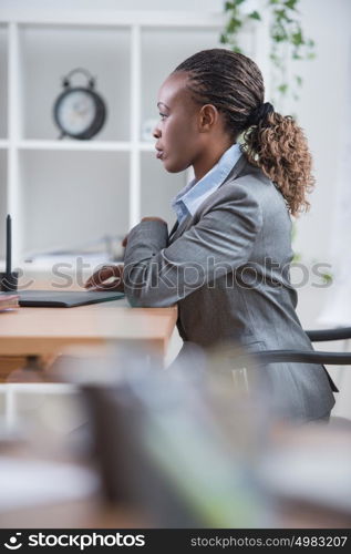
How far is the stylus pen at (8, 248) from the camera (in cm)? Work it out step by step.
Edges: (9, 214), (8, 275)
Real span parallel to the image plane ≈ 10.9 cm
Apparent span = √((9 − 8)² + (275 − 214)²) = 61 px
Focal length ≈ 2060 px
Depth = focal length × real span ÷ apparent span = 2060 × 10.9 ÷ 61 = 368.1 cm
